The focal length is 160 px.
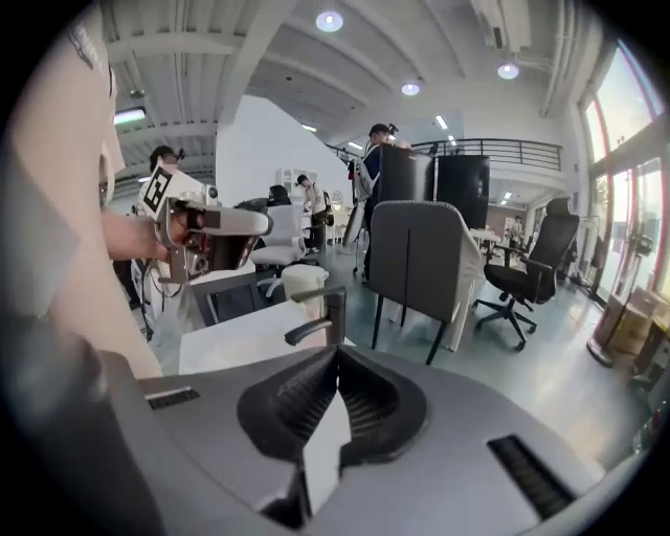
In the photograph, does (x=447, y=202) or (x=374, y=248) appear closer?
(x=374, y=248)

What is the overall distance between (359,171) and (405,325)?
1.311 meters

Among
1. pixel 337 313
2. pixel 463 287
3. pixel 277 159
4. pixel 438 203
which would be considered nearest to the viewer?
pixel 337 313

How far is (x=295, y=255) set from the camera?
146.0 centimetres

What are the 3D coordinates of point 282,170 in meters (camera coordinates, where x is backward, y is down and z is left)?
(-2.994, -2.135, 1.234)

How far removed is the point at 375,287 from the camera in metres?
0.722

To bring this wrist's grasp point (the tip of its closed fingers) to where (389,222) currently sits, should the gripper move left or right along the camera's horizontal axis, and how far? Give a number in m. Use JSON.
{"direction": "right", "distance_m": 0.186}

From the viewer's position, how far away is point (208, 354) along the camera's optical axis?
0.297m

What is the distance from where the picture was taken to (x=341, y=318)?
283 millimetres

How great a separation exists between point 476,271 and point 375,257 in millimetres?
384

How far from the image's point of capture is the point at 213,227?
15.7 cm

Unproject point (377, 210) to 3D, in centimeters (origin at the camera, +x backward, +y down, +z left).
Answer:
(-55.2, -21.1, -14.1)

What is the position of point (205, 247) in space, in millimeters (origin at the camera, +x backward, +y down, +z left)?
(-194, -31, 199)

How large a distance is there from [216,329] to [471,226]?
1351 mm

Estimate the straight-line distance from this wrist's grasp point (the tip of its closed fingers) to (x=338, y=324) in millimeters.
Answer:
182

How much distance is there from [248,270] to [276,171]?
2995 millimetres

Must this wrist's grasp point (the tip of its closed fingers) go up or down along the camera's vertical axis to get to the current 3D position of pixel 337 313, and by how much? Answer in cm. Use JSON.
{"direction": "down", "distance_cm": 2.7}

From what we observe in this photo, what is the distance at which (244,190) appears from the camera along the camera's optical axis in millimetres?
2444

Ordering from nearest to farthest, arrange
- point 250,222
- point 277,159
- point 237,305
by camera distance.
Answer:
point 250,222, point 237,305, point 277,159

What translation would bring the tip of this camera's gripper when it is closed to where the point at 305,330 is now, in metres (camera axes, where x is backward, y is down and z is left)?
(-0.143, 0.050, 0.049)

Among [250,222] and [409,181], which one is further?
[409,181]

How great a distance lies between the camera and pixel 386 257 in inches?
23.79

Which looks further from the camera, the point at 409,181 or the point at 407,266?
the point at 409,181

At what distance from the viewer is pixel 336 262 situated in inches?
104.86

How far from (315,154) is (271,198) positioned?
2.708 m

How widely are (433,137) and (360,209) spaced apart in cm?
631.9

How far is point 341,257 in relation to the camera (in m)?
2.998
